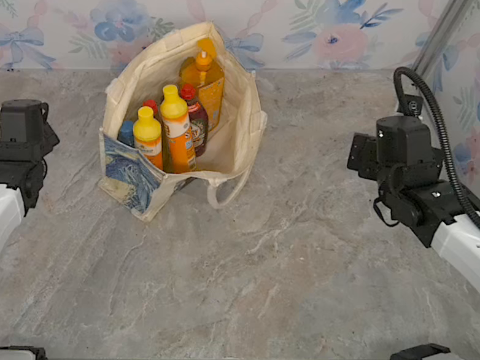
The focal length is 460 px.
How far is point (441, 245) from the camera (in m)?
0.55
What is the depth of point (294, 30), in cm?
117.9
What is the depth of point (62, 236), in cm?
94.0
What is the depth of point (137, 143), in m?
0.87
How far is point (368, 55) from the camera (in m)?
1.24
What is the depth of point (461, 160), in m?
1.10
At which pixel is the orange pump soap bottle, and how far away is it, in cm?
(206, 77), 100.0 cm
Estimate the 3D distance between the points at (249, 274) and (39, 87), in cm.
70.4
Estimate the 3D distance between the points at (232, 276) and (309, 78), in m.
0.60
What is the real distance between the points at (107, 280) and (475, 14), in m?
1.01
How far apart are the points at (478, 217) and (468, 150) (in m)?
0.63
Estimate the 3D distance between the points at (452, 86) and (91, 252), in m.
0.95
